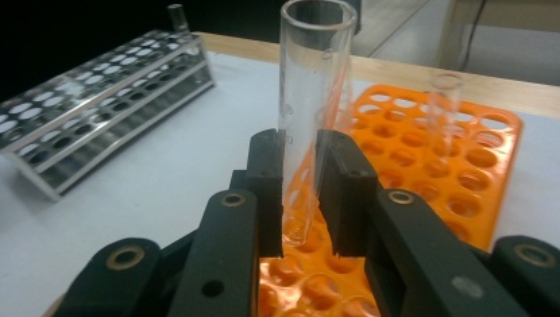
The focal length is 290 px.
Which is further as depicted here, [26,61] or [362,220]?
[26,61]

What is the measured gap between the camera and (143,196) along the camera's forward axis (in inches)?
11.22

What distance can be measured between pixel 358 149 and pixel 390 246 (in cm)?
3.4

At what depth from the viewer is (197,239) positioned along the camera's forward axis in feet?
0.199

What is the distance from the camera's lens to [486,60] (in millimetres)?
1649

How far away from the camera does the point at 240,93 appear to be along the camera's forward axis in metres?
0.399

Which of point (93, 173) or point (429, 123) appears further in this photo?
point (93, 173)

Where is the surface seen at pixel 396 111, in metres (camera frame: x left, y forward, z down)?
(-0.099, 0.250, -0.040)

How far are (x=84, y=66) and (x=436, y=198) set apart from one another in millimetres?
401

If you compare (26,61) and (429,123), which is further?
(26,61)

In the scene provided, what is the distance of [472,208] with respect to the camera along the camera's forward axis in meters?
0.174

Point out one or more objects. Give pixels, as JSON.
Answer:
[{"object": "glass tube", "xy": [309, 97]}]

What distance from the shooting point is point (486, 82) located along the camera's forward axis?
0.376 meters

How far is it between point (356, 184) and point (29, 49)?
71.9cm

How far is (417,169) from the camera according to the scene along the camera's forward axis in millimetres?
199

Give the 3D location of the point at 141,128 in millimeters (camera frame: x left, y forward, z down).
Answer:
(166, 347, -35)

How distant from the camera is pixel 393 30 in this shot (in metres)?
2.135

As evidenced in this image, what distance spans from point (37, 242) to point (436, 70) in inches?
19.97
